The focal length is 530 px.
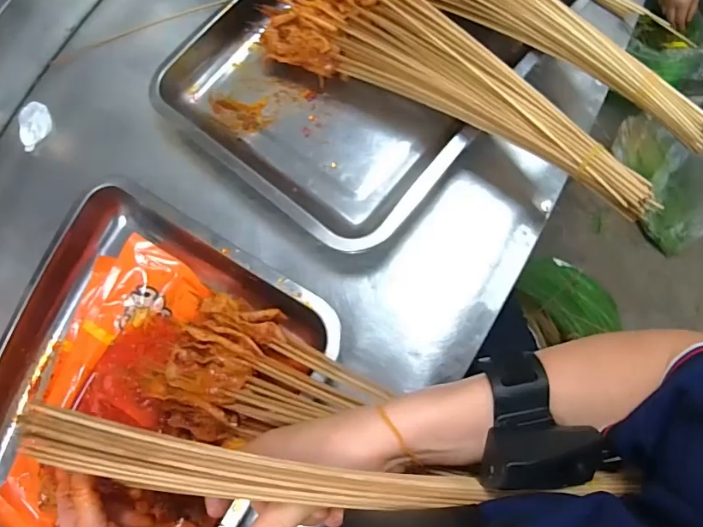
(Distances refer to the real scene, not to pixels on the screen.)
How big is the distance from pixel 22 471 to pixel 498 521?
0.47 m

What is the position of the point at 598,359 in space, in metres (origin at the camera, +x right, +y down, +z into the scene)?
(0.147, 0.056, 0.288)

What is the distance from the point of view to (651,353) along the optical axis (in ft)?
0.92

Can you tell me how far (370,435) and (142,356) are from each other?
267 millimetres

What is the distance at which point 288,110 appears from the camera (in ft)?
1.64

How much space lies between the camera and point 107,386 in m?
0.45

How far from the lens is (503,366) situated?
29.6 centimetres

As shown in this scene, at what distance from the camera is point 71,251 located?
46.2 centimetres

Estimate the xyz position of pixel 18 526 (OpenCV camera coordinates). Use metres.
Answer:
(-0.352, 0.268, 0.420)

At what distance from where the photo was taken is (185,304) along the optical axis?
452mm

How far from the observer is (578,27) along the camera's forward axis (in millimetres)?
400

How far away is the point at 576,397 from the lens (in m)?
0.28

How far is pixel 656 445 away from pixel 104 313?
460 mm

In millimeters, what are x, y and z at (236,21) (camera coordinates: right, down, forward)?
(-123, -253, 503)

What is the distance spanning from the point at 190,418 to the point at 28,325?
203 mm

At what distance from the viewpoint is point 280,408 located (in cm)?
39.0

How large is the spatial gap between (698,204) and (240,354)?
103.1 centimetres
